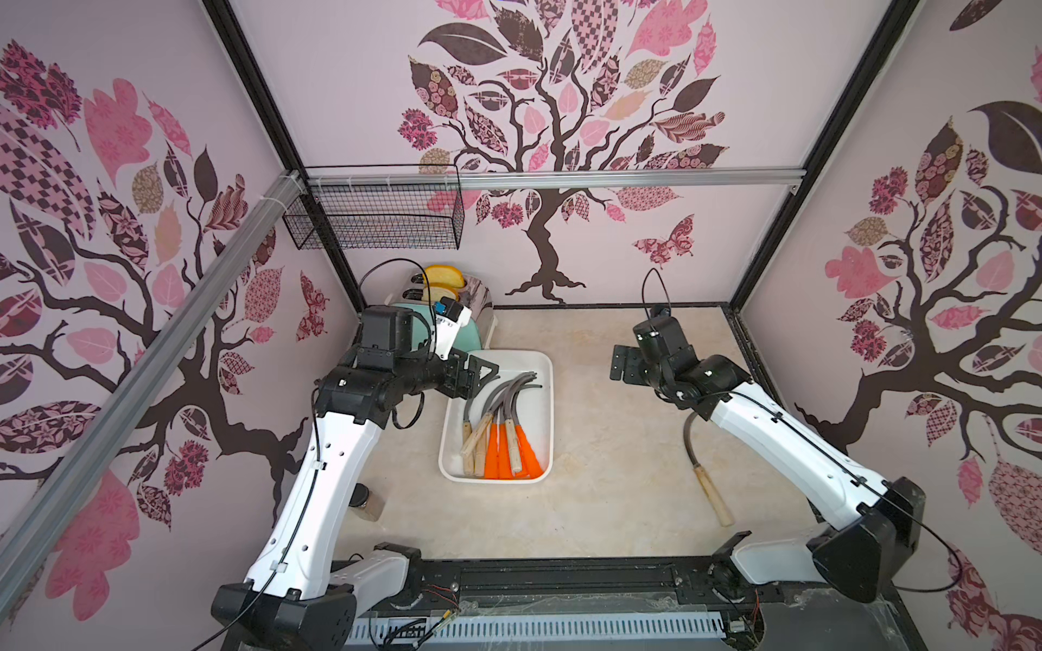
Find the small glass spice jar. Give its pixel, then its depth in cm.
(368, 504), 78.7 cm
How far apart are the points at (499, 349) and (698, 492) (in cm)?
60.9
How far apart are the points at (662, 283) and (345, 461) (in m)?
0.54
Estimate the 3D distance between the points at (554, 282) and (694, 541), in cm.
77.7
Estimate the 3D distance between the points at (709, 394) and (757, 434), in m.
0.07
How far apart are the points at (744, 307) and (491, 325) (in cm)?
80.6
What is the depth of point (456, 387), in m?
0.60
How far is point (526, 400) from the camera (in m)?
1.03
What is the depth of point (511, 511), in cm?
86.0
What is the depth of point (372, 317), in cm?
50.3
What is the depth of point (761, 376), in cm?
112.6
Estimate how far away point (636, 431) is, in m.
0.97
